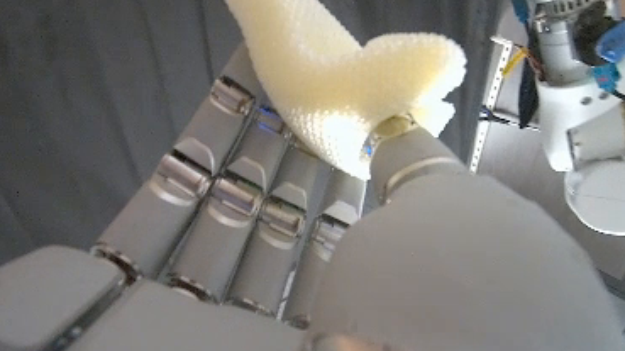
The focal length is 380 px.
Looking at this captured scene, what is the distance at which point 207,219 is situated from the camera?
10.3cm

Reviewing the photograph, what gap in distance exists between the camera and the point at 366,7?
0.815m

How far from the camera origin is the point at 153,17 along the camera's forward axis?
0.592 meters

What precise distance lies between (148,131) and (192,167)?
0.600 meters

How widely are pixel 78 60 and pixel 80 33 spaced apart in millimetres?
36

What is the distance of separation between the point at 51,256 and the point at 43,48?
0.596 m

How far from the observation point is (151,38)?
23.67 inches

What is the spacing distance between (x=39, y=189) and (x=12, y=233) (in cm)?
8.5

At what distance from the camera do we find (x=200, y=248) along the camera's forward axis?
9.8 centimetres

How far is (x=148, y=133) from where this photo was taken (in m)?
0.648

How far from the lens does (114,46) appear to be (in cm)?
57.3

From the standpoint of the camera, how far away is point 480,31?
992 mm

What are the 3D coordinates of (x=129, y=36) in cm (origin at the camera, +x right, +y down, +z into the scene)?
(-28.6, -19.7, 58.2)

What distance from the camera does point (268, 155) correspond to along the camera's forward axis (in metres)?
0.121

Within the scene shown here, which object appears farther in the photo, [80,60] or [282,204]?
[80,60]

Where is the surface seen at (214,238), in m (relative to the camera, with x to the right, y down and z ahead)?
(-0.028, 0.016, 0.101)

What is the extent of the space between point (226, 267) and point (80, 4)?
0.585 metres

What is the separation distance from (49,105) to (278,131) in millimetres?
582

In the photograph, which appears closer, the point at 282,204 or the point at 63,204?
the point at 282,204

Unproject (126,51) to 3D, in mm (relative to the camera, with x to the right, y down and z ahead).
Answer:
(-294, -177, 585)
